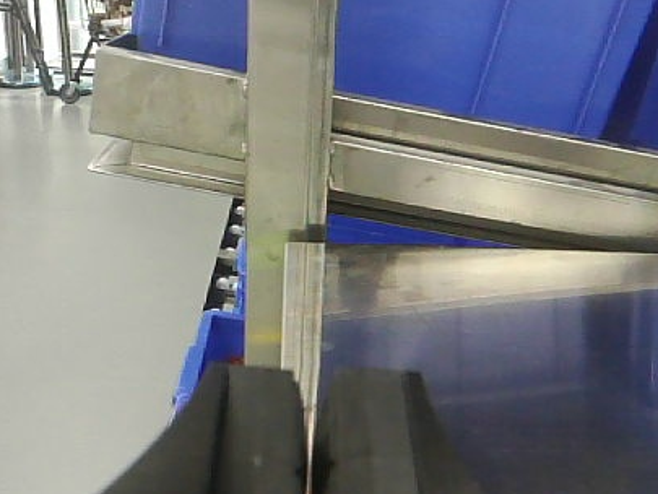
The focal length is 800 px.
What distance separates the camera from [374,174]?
614 mm

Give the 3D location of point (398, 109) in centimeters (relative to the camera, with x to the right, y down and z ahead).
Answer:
(5.6, -11.0, 64.5)

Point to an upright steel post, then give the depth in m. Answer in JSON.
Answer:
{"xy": [291, 90], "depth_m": 0.577}

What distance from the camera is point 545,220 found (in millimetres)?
638

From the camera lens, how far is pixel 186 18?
26.61 inches

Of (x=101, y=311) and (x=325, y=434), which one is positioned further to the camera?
(x=101, y=311)

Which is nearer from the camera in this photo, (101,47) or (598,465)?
(598,465)

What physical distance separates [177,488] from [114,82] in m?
0.576

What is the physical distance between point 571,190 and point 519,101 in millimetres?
139

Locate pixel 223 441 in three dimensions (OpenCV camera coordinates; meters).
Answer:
(-0.013, 0.023, 0.096)

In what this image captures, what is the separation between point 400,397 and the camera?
10.4 cm

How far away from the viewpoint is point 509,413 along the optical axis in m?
0.388

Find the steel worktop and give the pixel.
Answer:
(600, 382)

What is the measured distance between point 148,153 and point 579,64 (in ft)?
1.274

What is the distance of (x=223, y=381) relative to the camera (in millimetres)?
110

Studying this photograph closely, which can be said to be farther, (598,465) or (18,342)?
(18,342)

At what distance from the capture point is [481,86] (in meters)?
0.728

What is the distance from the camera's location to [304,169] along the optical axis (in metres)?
0.598

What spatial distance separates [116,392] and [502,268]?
122.9 cm
